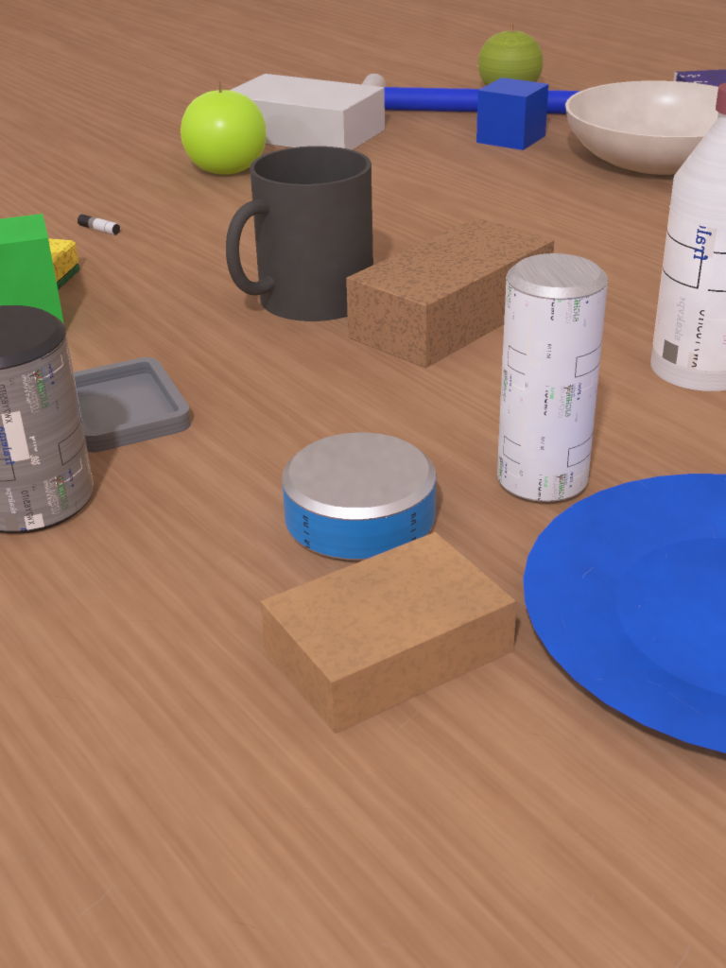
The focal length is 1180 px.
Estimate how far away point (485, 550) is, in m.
0.639
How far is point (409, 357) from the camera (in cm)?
82.2
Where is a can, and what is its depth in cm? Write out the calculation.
Position in the image: (358, 495)
Opposite edges: (284, 496), (435, 496)
Size in the image = 435 − 284 = 151 px
Physical size ≈ 8.2 cm
Depth = focal length × physical size / size in the image = 1180 × 8.2 / 151 = 64.1 cm
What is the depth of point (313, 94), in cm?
123.3
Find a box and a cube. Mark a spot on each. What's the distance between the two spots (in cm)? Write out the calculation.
Box: at (387, 629), depth ≈ 53.8 cm
Cube: at (511, 113), depth ≈ 119.4 cm
Offset in the image plane ≈ 46.4 cm
Depth offset = 119.4 − 53.8 = 65.6 cm
Distance = √(offset in the image plane² + depth offset²) = √(46.4² + 65.6²) = 80.4 cm
